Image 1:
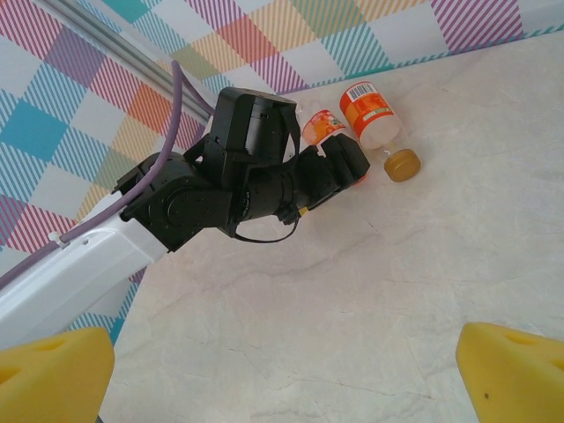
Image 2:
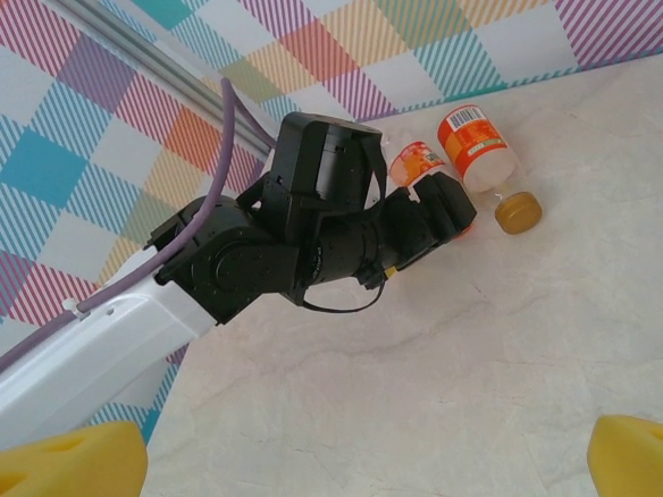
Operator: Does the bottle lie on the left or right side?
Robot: right
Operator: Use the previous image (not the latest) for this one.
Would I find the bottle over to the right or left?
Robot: right
